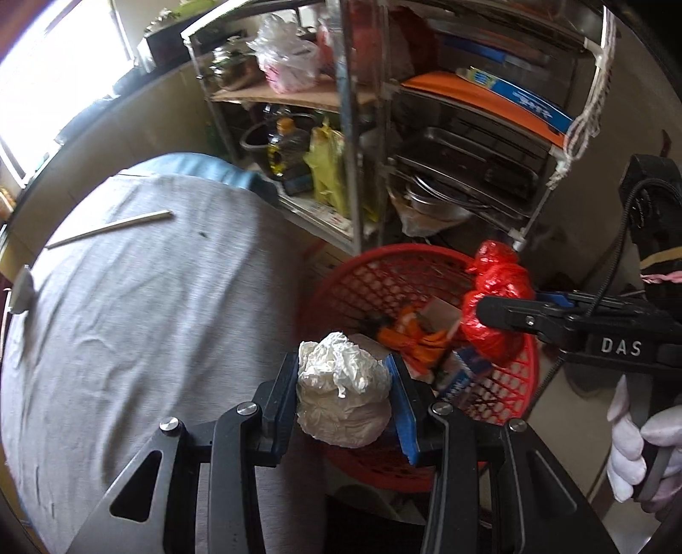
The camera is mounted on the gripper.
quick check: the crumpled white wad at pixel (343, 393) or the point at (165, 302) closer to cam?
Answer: The crumpled white wad at pixel (343, 393).
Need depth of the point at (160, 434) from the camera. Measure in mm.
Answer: 60mm.
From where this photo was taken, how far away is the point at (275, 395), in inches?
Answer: 3.4in.
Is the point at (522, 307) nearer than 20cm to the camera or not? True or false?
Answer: True.
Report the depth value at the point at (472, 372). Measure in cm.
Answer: 21.4cm.
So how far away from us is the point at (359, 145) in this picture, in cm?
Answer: 46.3cm.
